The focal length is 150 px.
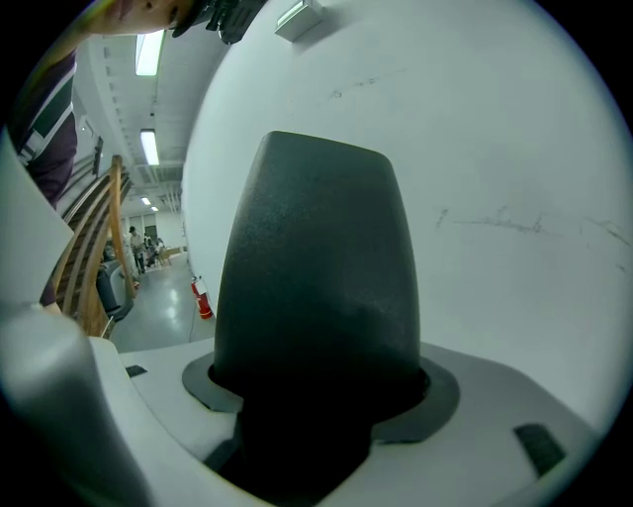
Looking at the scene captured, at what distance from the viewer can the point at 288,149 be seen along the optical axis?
9.0cm

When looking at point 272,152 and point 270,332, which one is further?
point 272,152

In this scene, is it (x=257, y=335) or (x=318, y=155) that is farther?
(x=318, y=155)

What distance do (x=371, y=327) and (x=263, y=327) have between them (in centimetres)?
5.4

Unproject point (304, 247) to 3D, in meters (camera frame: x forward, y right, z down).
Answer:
(0.076, -0.007, -0.005)

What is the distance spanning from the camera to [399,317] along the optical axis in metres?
0.074

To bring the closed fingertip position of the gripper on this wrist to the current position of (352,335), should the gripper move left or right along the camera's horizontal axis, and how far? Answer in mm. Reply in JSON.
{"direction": "right", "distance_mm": 25}

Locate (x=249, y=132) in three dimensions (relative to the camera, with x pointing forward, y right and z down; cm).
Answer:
(26.9, -15.6, -28.6)

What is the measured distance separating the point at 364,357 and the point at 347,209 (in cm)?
8.3

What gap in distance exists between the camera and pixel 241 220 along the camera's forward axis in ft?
0.248

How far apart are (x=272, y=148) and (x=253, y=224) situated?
60mm

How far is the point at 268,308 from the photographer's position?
0.067m

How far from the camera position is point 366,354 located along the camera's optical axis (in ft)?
0.221

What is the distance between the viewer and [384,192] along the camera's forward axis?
0.091 metres

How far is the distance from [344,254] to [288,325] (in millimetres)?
45

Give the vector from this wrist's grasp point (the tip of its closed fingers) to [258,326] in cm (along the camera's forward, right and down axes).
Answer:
(-4.1, -2.1, -1.9)

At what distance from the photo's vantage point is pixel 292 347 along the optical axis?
0.213ft

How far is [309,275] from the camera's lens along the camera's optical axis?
0.073 m

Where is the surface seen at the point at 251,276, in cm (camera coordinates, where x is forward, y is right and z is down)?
(7.0, -3.2, 1.0)

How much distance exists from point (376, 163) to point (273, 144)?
0.076 metres

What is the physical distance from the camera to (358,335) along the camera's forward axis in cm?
6.9

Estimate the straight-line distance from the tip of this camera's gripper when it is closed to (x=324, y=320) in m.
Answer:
0.044

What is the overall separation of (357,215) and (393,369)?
9.2cm

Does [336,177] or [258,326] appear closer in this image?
[258,326]
